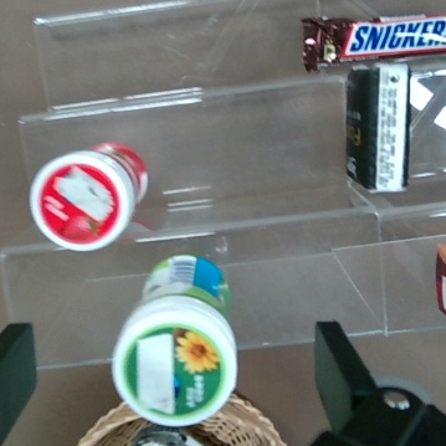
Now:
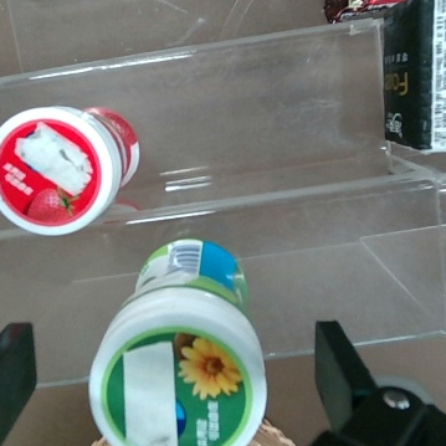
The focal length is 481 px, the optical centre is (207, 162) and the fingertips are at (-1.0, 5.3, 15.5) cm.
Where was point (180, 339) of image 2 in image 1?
[176, 332]
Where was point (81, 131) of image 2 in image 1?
[105, 173]
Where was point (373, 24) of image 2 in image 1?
[340, 80]
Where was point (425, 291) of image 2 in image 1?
[369, 299]
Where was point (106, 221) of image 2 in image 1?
[122, 239]
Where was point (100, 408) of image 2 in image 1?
[120, 379]
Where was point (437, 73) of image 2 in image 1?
[382, 131]
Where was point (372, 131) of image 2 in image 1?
[337, 166]
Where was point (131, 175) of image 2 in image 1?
[141, 198]
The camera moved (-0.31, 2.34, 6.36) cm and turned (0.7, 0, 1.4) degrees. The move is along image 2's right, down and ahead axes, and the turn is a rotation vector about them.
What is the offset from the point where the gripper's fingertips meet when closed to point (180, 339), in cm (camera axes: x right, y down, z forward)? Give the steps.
Same point in image 1: (176, 332)
Lens distortion: small
With the camera's turn undone = (176, 332) rotated by (-0.7, 0, -1.4) degrees = (180, 339)
Disparity in x = 180 - 180 = 0 px, too small to triangulate
Estimated depth ≈ 14.1 cm
Right of the camera = (x - centre x) × depth / focal length = (180 - 207) × 14.1 / 481 = -0.8 cm
Down from the camera = (y - centre y) × depth / focal length = (339 - 162) × 14.1 / 481 = 5.2 cm
Offset = (right, down, depth) - fingertips = (-0.8, 5.2, 14.1) - (-1.0, 5.3, 15.5) = (0.2, -0.1, -1.4) cm
Would closing now pinch that exact spot? yes
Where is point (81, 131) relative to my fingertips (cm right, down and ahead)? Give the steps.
Same point in image 1: (105, 173)
Lens distortion: small
With the camera's turn undone = (105, 173) rotated by (-0.7, 0, -1.4) degrees = (105, 181)
Disparity in y = 181 - 131 = 50 px
Pixels from centre = 181 - 162 = 19 px
Depth = (focal length × move down - pixels from centre × move ahead) / disparity = (481 × 2.34 - 19 × 6.36) / 50 = (1125.54 - 120.84) / 50 = 1004.7 / 50 = 20.1 cm
Right of the camera = (x - centre x) × depth / focal length = (81 - 207) × 20.1 / 481 = -5.3 cm
Down from the camera = (y - centre y) × depth / focal length = (131 - 162) × 20.1 / 481 = -1.3 cm
Offset = (right, down, depth) - fingertips = (-5.3, -1.3, 20.1) - (-1.0, 5.3, 15.5) = (-4.3, -6.6, 4.6) cm
Would closing now pinch that exact spot? no
